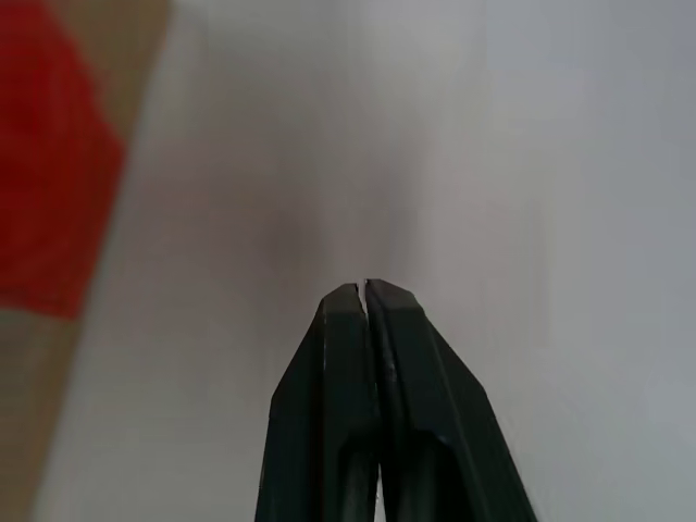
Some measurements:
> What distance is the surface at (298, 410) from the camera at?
About 0.062 m
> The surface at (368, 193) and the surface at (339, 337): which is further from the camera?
The surface at (368, 193)
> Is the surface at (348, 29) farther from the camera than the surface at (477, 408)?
Yes
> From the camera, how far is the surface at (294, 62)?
About 0.148 m
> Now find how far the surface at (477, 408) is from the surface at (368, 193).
About 0.086 m
